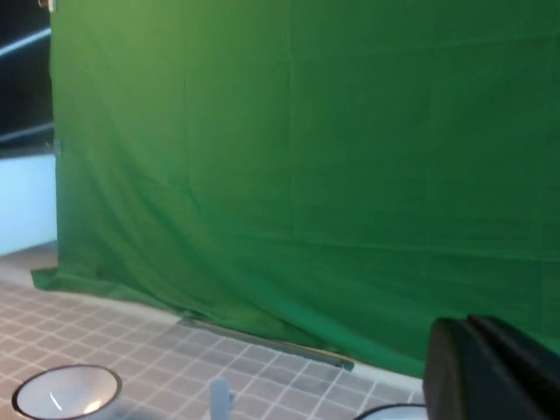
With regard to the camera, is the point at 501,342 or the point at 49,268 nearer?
the point at 501,342

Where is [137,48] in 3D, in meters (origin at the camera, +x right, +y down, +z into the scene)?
(-0.230, -0.261, 0.860)

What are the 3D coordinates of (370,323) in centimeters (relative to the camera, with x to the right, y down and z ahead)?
(12.7, 16.0, 74.5)

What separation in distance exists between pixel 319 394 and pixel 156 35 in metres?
0.591

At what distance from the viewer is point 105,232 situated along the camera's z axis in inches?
37.48

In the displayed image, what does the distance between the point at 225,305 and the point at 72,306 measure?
0.273 meters

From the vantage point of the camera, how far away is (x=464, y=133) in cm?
65.1

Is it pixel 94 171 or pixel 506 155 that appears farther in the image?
pixel 94 171

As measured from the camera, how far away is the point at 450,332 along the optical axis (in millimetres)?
101

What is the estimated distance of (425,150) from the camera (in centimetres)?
67.5

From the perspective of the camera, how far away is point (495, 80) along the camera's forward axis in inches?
24.66

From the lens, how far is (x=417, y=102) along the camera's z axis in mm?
670

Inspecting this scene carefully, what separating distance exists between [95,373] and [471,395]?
1.982 ft

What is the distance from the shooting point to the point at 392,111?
68.5 centimetres

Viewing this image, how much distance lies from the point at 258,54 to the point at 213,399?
47.0 centimetres

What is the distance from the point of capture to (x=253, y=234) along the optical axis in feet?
2.657

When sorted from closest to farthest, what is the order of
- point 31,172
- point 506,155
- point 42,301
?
point 506,155
point 42,301
point 31,172

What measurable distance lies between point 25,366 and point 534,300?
26.12 inches

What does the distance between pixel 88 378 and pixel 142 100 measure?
0.458 m

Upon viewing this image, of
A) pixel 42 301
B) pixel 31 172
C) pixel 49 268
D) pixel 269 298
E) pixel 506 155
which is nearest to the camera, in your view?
pixel 506 155

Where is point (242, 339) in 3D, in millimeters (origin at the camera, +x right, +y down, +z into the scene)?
(-58, 198, 807)

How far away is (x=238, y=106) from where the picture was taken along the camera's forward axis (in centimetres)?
78.8

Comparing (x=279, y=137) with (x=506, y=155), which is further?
(x=279, y=137)
